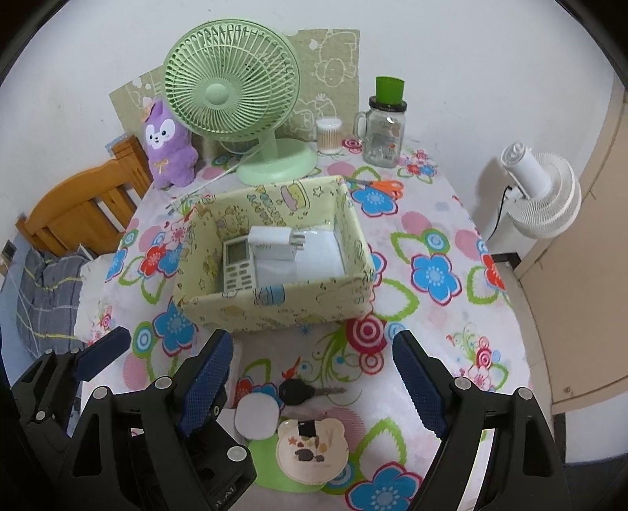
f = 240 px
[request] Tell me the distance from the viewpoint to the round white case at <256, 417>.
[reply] The range from the camera to the round white case at <256, 417> is 21.7 centimeters.
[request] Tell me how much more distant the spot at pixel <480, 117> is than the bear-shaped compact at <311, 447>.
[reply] The front-to-back separation from the bear-shaped compact at <311, 447> back to the spot at pixel <480, 117> is 25.1 centimeters.
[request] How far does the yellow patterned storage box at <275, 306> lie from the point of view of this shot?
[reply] The yellow patterned storage box at <275, 306> sits 22.1 centimeters from the camera.
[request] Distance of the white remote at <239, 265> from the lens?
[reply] The scene depth at the white remote at <239, 265> is 31.1 centimeters.
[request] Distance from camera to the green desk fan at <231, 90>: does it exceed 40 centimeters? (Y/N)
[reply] N
